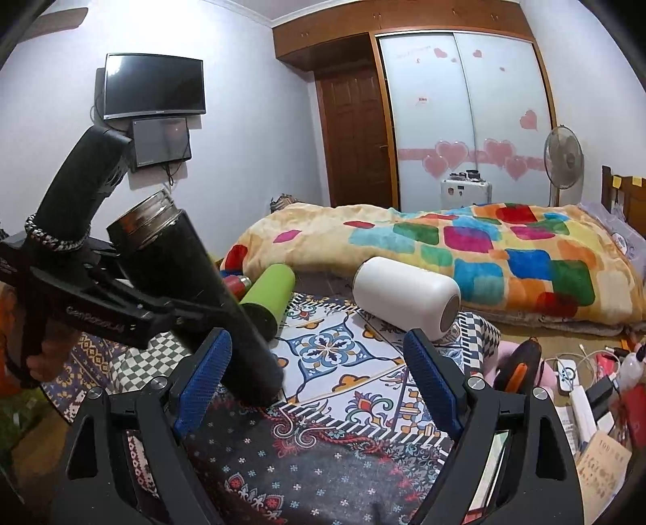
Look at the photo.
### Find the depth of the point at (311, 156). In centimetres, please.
272.3 centimetres.

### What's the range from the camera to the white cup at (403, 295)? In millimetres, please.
Depth: 283 millimetres.

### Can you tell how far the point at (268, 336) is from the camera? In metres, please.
Its depth is about 0.324 metres.

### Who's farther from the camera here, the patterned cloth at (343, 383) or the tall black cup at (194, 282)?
The patterned cloth is further away.

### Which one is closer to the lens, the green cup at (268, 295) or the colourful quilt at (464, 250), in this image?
I'd say the green cup.

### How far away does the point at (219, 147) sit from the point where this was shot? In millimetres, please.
Close to 1562 millimetres.

